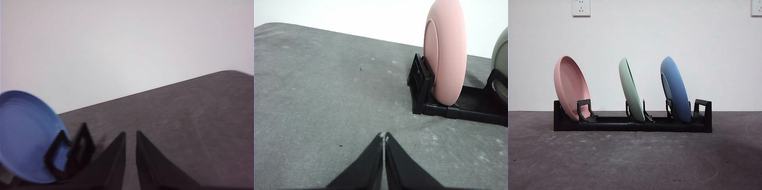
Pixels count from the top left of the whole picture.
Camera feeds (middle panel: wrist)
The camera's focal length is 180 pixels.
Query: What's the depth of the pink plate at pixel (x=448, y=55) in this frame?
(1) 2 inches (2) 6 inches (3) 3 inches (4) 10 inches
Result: 4
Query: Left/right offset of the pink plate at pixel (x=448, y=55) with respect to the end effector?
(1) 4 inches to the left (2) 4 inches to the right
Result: 2
